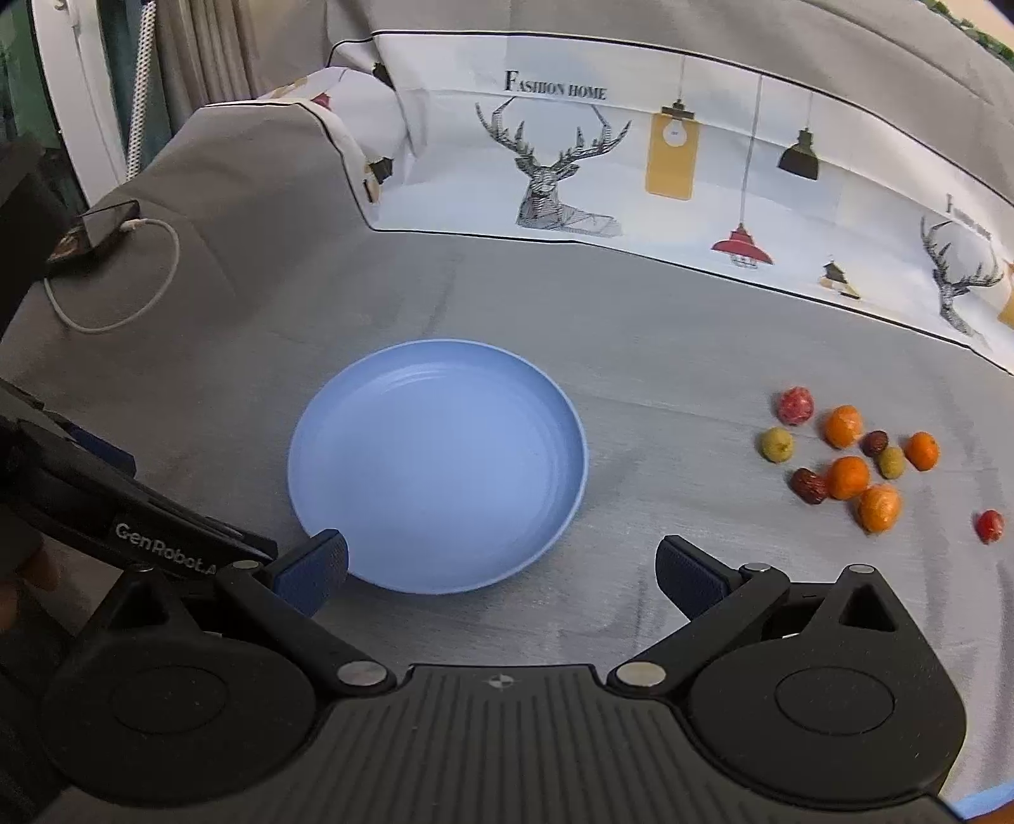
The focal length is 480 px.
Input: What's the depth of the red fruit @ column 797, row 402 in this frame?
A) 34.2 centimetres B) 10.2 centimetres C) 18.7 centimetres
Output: A
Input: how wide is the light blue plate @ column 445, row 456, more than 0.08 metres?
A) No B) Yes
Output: B
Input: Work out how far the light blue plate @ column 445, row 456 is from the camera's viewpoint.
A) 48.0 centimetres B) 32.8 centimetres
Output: B
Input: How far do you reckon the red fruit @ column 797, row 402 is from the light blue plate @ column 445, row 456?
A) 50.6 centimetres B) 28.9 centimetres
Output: B
